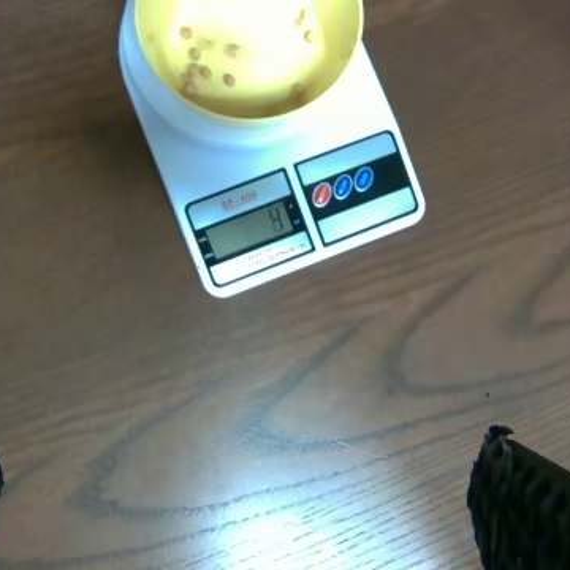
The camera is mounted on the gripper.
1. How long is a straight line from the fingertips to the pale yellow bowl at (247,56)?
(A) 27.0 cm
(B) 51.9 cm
(A)
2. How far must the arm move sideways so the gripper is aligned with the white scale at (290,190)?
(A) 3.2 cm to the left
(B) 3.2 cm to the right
(B)
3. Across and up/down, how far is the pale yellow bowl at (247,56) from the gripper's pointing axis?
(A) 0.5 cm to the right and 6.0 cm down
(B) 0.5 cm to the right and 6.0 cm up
(B)
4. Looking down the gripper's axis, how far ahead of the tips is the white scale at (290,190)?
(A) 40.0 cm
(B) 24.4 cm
(B)
